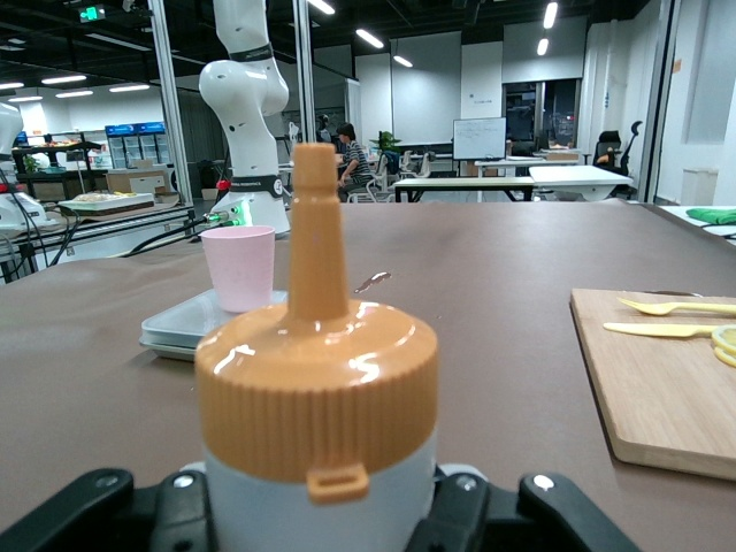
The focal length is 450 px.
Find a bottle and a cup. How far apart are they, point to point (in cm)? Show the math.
Bottle: at (317, 384), depth ~ 8.1 cm
Cup: at (238, 252), depth ~ 44.1 cm
Gap in the image plane ~ 12.9 cm
Depth gap = 44.1 - 8.1 = 36.0 cm
Straight-line distance = sqrt(gap in the image plane**2 + depth gap**2) = sqrt(12.9**2 + 36.0**2) = 38.2 cm
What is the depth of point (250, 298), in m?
0.465
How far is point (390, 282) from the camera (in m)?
0.685
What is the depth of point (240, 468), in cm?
8.4
